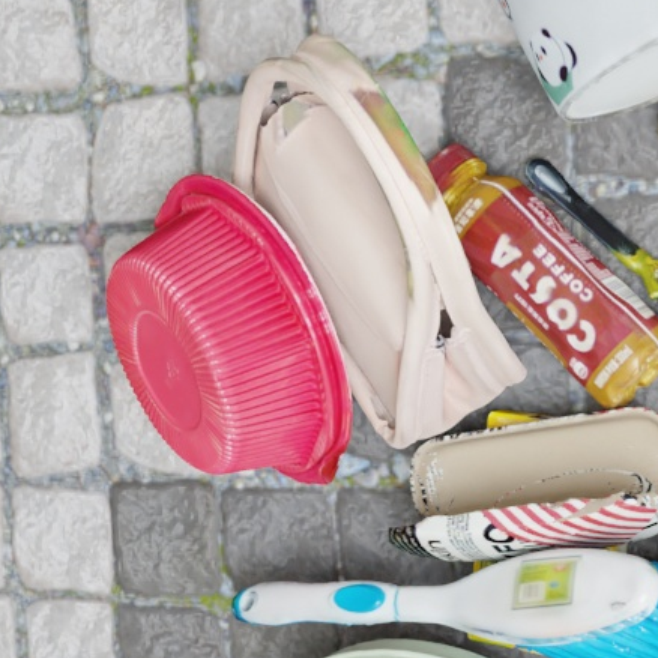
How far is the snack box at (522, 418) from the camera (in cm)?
81.4
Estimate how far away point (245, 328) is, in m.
0.76
